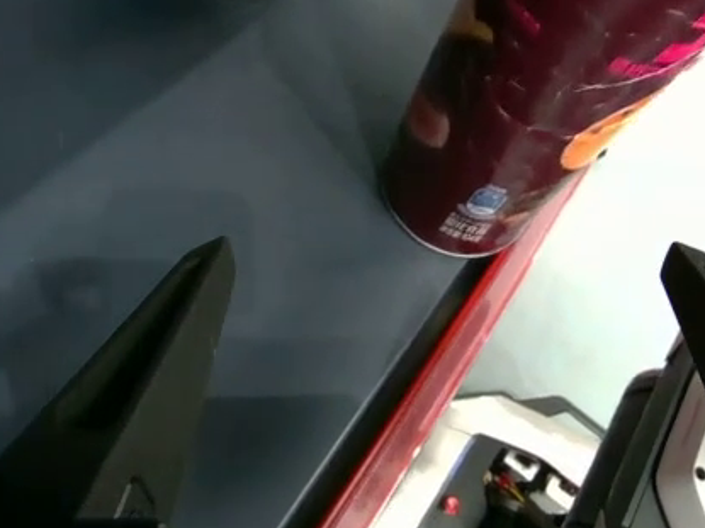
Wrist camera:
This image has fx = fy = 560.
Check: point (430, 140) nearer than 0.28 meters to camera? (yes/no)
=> yes
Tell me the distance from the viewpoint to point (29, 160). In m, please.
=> About 0.206 meters.
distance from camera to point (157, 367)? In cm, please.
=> It's about 9.2 centimeters away.
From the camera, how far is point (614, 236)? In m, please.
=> 1.416 meters or so.
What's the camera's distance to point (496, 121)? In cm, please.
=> That's 15.5 centimeters.
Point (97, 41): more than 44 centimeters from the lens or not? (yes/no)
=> no
